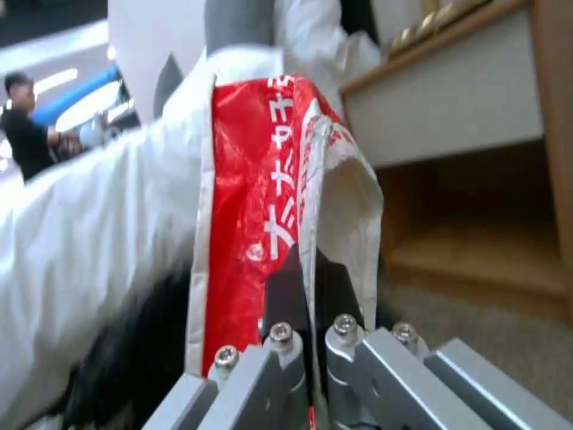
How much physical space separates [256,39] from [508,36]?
609 millimetres

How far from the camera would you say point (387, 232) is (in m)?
0.801

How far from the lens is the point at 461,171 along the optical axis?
85.9 centimetres

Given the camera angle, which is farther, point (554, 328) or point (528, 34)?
point (554, 328)

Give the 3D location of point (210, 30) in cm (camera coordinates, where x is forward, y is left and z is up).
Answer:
(95.0, 24.7, 44.5)

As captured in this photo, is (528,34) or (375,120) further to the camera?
(375,120)

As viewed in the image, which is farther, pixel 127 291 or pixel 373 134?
pixel 373 134

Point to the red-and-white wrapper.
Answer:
(250, 197)

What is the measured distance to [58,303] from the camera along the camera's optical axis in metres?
0.442

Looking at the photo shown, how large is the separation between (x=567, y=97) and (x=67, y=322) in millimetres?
847

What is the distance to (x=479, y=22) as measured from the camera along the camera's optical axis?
44.1 centimetres

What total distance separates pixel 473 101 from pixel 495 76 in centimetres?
4.4

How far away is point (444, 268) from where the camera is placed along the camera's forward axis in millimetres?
688

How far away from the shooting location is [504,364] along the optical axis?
0.518 metres

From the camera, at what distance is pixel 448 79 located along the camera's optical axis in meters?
0.509

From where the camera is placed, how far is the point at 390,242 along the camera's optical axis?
80.6cm

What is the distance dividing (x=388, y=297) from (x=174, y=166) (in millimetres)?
604

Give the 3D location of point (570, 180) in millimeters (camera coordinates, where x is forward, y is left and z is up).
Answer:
(478, -468, 40)
